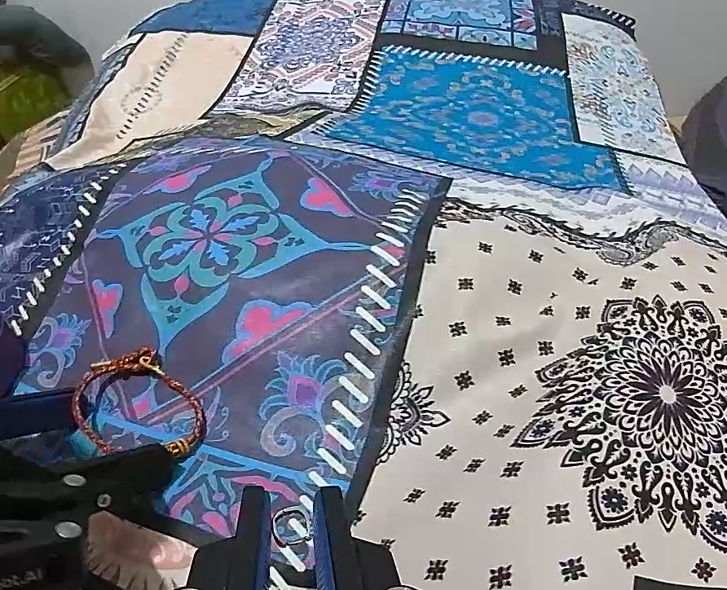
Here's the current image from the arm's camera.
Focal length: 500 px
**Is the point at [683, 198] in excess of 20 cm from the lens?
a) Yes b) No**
a

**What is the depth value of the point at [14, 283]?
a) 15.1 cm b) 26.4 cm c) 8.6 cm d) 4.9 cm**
b

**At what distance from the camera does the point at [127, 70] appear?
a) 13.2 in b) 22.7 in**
b

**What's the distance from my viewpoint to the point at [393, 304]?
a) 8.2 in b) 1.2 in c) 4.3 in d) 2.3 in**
a

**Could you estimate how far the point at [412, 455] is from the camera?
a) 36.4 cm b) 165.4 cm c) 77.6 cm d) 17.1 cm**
d

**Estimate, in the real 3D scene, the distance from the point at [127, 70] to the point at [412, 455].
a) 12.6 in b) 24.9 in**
b

